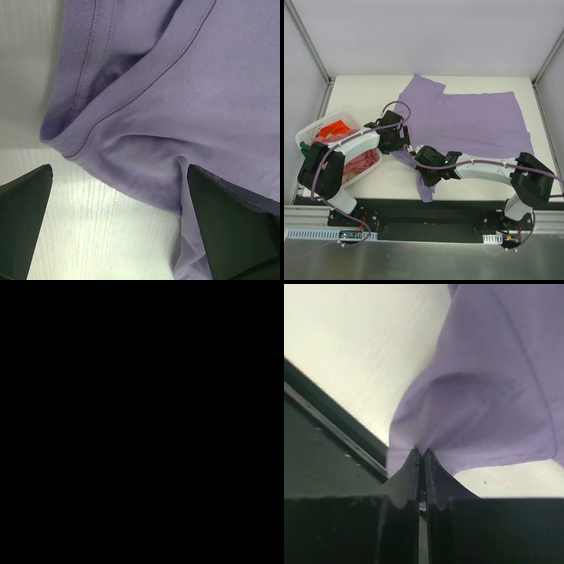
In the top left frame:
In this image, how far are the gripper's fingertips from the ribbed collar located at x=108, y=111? 0.039 metres from the fingertips.
